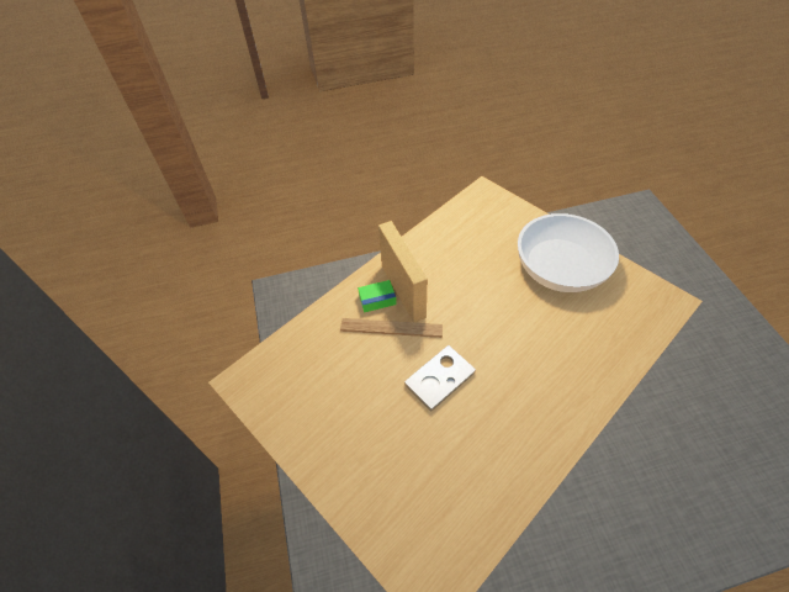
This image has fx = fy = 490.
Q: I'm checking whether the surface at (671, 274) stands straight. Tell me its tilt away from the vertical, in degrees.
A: 90 degrees
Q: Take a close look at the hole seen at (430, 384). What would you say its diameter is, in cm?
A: 2.6 cm
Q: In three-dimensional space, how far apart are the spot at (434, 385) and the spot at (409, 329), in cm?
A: 9.4 cm
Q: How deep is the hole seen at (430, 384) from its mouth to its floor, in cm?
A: 0.5 cm
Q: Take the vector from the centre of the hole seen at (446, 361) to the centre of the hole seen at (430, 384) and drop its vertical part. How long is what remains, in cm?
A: 4.2 cm
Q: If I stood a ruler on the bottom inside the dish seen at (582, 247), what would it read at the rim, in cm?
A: 3.6 cm
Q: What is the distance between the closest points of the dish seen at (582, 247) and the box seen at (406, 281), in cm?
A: 16.5 cm
